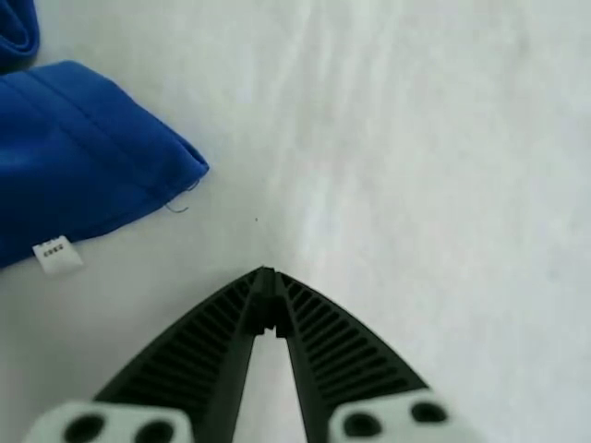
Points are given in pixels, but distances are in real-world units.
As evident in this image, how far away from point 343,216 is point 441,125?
0.040m

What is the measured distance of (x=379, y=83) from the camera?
0.420 feet

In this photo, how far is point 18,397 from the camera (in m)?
0.154

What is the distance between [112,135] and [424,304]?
10.4 centimetres

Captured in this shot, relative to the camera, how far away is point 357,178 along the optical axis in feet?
0.431

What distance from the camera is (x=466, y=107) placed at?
126 millimetres

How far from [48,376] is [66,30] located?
12.0 cm

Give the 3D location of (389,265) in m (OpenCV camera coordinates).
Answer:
(0.030, 0.014, 0.133)

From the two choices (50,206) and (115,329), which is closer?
(50,206)

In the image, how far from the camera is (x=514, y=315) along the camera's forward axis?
0.129 m

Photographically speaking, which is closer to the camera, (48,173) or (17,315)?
(48,173)

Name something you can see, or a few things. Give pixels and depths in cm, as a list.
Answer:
- blue shirt (74, 176): 11.1 cm

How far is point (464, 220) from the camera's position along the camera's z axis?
12.9 cm

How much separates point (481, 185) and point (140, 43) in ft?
0.383

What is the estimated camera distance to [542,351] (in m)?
0.129

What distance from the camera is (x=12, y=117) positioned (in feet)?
0.353

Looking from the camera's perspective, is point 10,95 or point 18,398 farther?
point 18,398

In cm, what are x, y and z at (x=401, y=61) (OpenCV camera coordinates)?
(3.2, -4.9, 12.7)
